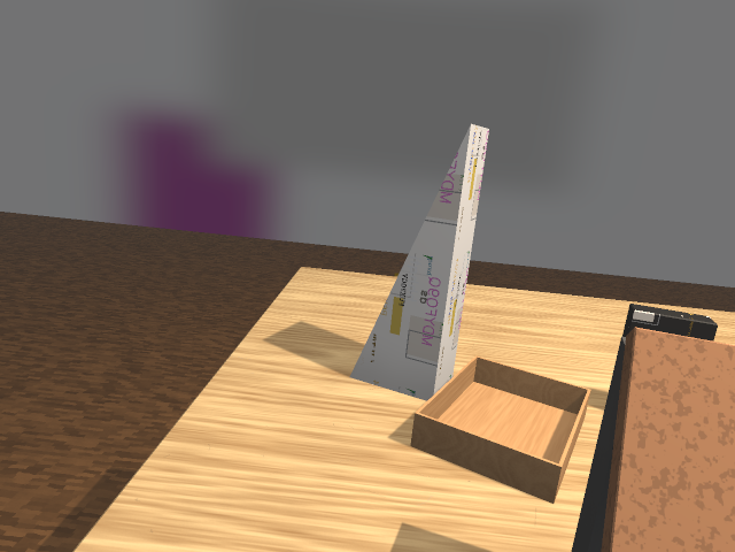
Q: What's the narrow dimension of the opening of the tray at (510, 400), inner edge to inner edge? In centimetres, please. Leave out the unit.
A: 8.6
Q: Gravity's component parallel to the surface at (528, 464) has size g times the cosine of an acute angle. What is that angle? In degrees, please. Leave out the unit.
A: 0
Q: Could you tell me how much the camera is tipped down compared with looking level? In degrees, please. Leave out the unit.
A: 15
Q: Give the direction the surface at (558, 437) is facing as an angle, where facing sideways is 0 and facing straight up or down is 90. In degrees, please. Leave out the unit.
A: 90
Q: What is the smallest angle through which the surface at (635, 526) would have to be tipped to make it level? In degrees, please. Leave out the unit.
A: 58
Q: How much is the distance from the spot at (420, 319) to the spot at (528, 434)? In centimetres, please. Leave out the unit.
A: 10.8
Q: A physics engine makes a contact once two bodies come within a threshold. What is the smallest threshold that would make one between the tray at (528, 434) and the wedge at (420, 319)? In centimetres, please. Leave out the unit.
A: 1.2
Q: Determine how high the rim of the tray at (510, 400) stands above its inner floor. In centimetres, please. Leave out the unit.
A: 2.2
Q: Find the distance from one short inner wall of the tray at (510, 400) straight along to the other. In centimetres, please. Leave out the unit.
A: 11.4
